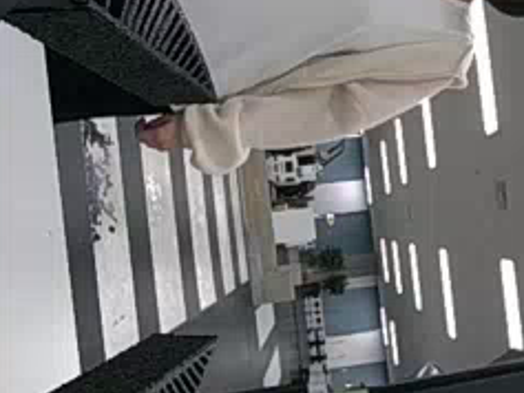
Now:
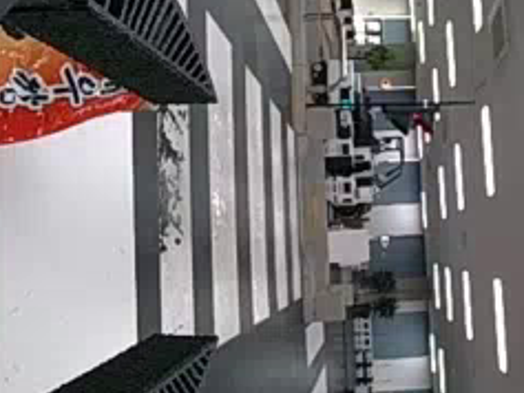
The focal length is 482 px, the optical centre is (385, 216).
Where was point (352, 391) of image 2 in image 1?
[307, 370]
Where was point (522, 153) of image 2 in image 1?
[461, 125]
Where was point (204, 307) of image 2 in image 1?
[146, 296]
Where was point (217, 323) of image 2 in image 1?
[162, 311]
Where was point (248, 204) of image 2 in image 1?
[186, 187]
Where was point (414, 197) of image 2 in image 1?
[358, 173]
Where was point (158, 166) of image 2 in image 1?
[83, 151]
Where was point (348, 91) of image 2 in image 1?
hidden
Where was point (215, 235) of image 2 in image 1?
[152, 221]
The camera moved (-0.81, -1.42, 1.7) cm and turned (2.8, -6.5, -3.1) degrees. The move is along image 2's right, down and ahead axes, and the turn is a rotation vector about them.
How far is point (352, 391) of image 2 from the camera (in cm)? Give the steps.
Match in image 1: (307, 370)
Lens distortion: small
Without the rotation = (307, 370) rotated by (-2.8, 6.5, 3.1) degrees = (353, 391)
Shift in x = 353 - 352 = 1 px, too small to triangulate
Estimated depth ≈ 1320.5 cm
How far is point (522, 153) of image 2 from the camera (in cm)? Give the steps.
Match in image 1: (461, 125)
Lens distortion: small
Without the rotation = (461, 125) rotated by (-2.8, 6.5, 3.1) degrees = (522, 153)
Shift in x = 522 - 522 = 0 px, too small to triangulate
Estimated depth ≈ 521.4 cm
